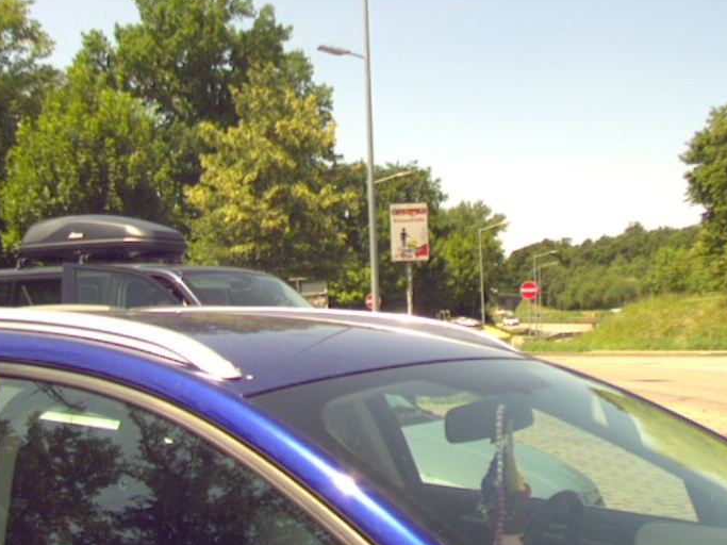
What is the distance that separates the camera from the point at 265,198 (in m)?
23.9

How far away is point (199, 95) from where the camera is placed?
7127 centimetres

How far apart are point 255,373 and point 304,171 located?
2232 cm

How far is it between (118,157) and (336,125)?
12.6 metres

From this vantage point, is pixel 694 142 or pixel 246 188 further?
pixel 694 142

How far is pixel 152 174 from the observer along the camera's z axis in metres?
36.5

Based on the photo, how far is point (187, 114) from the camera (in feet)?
230

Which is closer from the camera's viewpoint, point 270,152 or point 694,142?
point 270,152

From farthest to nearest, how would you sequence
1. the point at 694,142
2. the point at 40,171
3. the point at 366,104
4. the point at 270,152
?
the point at 694,142 > the point at 40,171 > the point at 366,104 > the point at 270,152

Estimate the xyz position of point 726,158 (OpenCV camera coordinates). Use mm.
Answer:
(15760, -4869, 50146)

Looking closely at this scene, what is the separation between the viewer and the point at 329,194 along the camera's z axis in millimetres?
23550

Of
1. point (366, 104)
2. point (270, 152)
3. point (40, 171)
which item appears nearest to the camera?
point (270, 152)

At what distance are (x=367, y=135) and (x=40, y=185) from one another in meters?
12.2

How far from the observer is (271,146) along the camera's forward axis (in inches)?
959

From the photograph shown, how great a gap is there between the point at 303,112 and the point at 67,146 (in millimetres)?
12714

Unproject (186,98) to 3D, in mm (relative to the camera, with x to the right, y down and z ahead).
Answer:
(-11929, -11325, 70348)

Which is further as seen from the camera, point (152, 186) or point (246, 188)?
point (152, 186)

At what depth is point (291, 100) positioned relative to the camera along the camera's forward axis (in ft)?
83.5

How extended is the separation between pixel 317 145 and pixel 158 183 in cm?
1230

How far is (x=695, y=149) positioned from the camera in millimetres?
52434

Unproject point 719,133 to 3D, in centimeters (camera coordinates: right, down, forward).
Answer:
(1565, -603, 5083)

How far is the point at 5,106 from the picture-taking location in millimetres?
47051

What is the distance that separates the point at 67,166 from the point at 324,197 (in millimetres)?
13139
